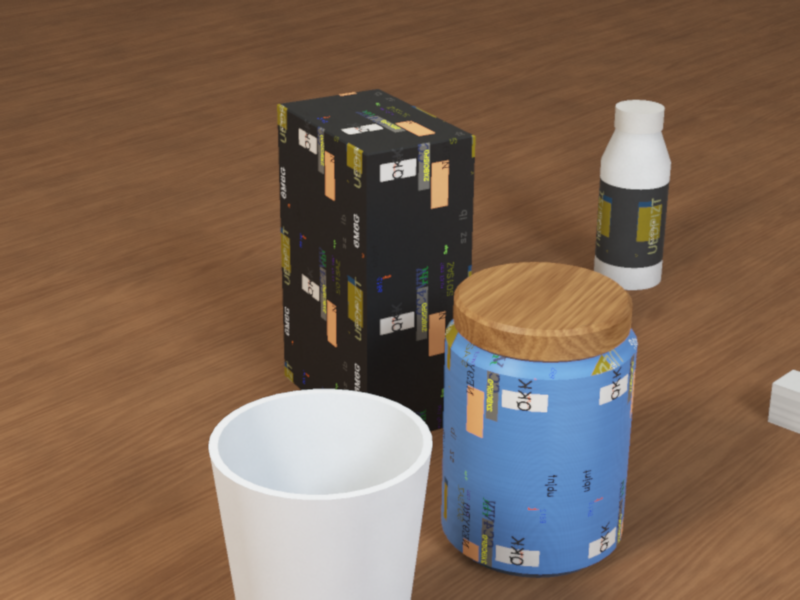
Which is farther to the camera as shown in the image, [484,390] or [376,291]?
[376,291]

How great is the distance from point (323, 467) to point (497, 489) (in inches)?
3.61

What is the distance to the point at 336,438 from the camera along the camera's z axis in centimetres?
56.3

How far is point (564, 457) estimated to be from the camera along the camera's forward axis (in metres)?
0.611

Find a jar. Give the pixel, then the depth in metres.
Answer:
(537, 417), 0.603 metres

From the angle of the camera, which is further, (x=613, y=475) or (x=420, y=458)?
(x=613, y=475)

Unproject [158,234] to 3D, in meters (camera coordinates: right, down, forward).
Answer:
(-0.168, -0.046, 1.017)

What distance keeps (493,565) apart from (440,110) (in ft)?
2.357

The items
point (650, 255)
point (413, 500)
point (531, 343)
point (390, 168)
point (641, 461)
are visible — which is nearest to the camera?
point (413, 500)

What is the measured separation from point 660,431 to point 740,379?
82 millimetres

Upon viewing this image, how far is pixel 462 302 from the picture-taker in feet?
2.025

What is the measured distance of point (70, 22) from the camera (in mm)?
1596

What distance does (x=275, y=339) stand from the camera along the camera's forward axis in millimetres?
863

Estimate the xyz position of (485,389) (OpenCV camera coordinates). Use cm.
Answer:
(3.6, 3.7, 60.8)

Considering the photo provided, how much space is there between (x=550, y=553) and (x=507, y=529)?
0.071ft

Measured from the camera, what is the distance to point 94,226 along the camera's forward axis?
3.381ft

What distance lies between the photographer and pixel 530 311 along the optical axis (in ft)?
1.999

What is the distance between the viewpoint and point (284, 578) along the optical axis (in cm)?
50.7
